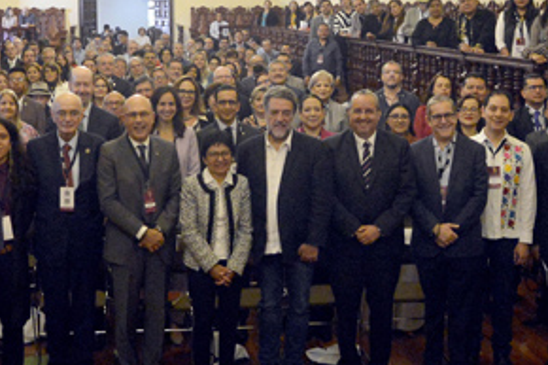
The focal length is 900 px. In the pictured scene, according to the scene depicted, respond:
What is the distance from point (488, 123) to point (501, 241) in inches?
27.6

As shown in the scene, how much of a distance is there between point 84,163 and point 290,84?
4.52 metres

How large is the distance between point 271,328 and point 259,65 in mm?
5634

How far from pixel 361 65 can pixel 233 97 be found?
6513 mm

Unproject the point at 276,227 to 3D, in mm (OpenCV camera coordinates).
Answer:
(13, 257, 5239)

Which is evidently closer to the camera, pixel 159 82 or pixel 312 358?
pixel 312 358

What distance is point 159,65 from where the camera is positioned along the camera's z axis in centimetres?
1139

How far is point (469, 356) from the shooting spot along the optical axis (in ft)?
18.1

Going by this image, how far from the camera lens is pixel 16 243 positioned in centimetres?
506

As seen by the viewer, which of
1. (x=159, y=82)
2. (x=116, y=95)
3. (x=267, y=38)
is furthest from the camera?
(x=267, y=38)

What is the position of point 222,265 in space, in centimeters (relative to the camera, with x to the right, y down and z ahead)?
(-29, 46, 508)

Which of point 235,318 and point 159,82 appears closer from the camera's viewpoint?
point 235,318

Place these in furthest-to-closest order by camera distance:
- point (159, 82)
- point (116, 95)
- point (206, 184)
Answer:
1. point (159, 82)
2. point (116, 95)
3. point (206, 184)

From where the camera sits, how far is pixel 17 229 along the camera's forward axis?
16.5 feet

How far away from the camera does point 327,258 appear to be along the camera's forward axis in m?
5.44

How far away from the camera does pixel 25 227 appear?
5.10 meters

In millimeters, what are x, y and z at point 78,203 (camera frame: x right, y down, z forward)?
(-1134, 121, 5193)

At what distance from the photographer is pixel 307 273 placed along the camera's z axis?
5299 mm

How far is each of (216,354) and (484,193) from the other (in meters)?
1.88

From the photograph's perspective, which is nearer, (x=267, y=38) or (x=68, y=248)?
(x=68, y=248)

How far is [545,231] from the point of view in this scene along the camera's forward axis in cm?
555

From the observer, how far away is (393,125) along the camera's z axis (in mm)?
6657

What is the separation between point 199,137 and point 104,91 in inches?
143
